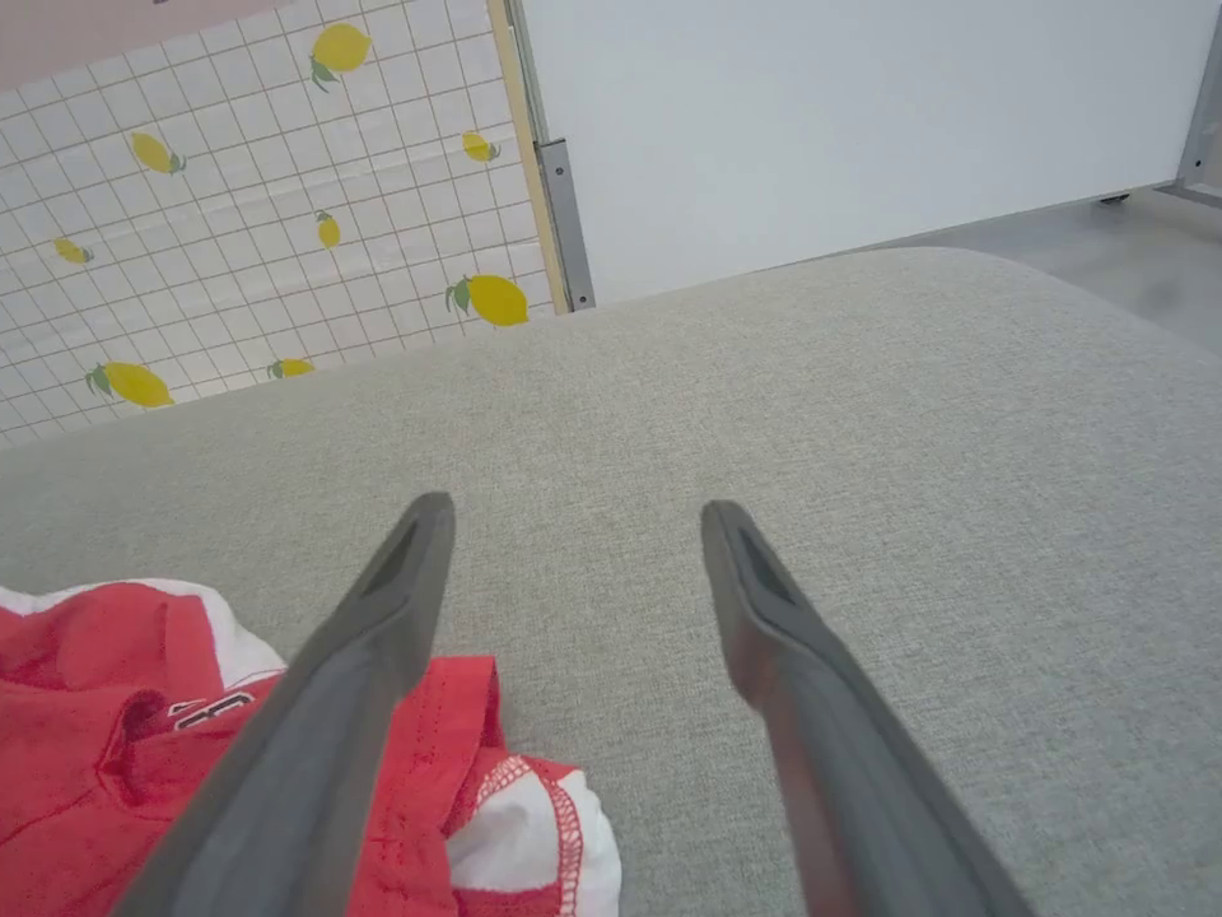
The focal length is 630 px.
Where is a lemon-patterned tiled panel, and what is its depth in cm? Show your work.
Pixel: (122, 256)
Endpoints: (86, 67), (162, 378)
Span in the image = √((162 - 86)² + (378 - 67)²) = 320 px
Actual span ≈ 42.0 cm
Depth = focal length × actual span / span in the image = 630 × 42.0 / 320 = 82.7 cm
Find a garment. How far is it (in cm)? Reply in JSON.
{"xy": [59, 739], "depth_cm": 17.5}
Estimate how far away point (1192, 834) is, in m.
0.139
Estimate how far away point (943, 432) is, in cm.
26.4
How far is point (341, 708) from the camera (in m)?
0.068
